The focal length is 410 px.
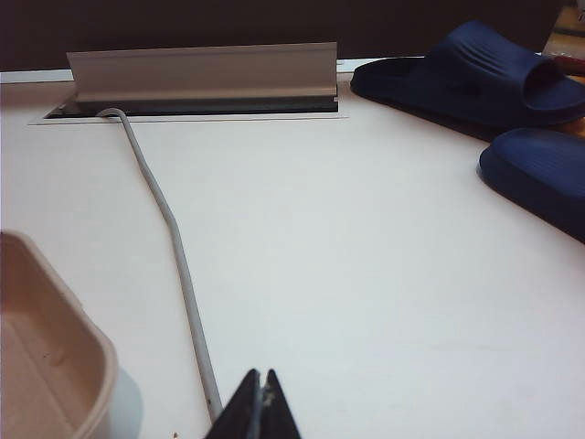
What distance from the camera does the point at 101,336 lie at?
0.631ft

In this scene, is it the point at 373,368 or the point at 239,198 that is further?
the point at 239,198

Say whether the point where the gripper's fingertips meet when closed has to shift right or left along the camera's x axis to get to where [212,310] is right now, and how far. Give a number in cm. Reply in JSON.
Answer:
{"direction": "left", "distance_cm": 4.5}

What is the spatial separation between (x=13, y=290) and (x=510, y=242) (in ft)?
1.114

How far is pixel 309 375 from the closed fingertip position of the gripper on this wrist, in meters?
0.138

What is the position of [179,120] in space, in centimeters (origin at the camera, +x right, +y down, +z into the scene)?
(-14.4, -11.9, 50.8)

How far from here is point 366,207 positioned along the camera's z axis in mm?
345

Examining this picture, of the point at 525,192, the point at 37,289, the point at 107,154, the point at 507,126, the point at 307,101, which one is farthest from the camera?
the point at 307,101

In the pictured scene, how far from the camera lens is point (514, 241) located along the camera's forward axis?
0.301 m

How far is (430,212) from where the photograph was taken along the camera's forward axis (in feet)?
1.097

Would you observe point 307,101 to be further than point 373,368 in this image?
Yes

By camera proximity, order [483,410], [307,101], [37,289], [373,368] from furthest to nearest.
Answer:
[307,101]
[37,289]
[373,368]
[483,410]

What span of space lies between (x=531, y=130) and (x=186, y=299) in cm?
33.0

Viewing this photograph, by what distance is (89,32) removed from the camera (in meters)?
0.576

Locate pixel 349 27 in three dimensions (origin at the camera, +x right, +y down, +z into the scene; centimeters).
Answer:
(7.0, -25.7, 56.5)

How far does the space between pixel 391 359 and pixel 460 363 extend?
3.6 cm

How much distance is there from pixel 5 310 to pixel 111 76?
1.343ft

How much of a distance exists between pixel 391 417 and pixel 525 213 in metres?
0.206

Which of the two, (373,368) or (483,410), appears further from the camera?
(373,368)

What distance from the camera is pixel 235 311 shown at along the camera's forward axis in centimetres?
26.2

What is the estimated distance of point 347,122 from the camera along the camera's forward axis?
1.570ft

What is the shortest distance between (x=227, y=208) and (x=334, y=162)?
119mm

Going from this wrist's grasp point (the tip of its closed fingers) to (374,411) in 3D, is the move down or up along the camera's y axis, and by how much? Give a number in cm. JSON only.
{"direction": "down", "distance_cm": 5.9}

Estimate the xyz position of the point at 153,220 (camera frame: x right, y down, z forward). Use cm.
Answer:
(-12.0, 0.2, 34.6)

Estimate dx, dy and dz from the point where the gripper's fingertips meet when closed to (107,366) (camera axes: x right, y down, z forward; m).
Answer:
(-0.073, 0.026, 0.083)

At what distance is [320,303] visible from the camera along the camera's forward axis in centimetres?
26.4

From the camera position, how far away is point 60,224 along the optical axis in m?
0.347
